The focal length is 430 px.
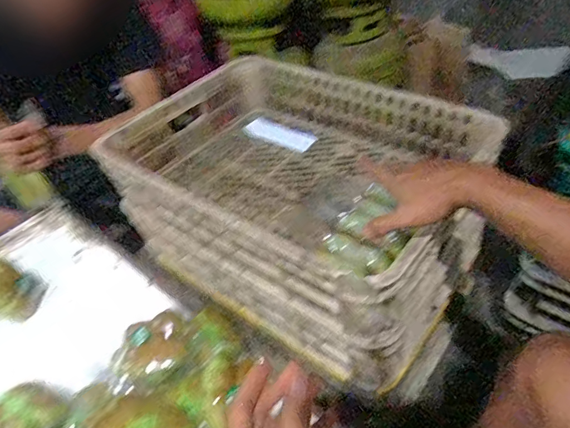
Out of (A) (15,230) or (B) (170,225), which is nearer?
(B) (170,225)

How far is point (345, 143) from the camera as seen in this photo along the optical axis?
932 mm

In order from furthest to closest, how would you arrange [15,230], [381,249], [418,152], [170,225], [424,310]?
[15,230] → [418,152] → [170,225] → [424,310] → [381,249]

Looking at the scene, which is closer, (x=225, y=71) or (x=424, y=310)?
(x=424, y=310)

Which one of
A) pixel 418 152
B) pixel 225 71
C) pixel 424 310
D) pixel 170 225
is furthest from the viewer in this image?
pixel 225 71

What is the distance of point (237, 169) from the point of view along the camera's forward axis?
35.65 inches

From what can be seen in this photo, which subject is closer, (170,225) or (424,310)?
(424,310)

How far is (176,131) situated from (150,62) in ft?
0.59

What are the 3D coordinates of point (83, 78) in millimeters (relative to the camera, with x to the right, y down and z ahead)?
(-430, -290, 961)

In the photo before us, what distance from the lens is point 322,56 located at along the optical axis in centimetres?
120.0

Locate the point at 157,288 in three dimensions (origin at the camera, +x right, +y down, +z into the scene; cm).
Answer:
(-26.7, 15.7, 93.7)

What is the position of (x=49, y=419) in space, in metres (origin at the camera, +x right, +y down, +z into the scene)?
(-0.341, 0.299, 0.656)

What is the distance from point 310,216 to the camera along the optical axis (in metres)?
0.78

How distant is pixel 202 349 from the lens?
746 mm

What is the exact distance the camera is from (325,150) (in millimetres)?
899

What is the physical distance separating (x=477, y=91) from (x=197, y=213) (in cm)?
102.0

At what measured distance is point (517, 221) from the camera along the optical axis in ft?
1.35

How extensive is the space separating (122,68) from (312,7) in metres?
0.50

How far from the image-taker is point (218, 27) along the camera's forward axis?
1080 mm

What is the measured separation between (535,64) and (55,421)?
1254 mm

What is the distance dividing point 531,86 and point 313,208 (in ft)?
2.52

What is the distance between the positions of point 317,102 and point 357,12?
0.36 metres

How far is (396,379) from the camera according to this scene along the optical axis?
0.66m
